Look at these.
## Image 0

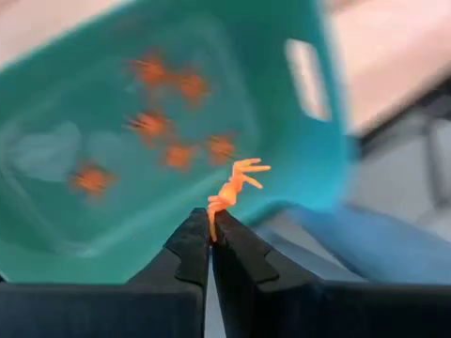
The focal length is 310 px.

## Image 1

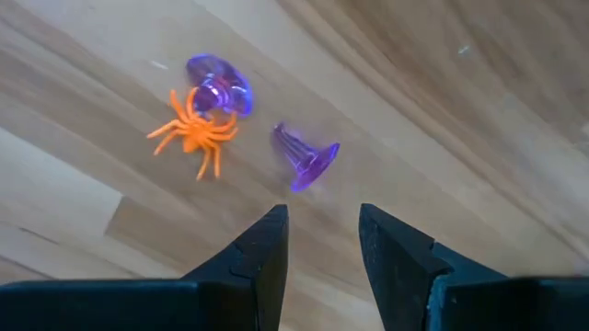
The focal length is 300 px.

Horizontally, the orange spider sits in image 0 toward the left.
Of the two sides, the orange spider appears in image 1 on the left.
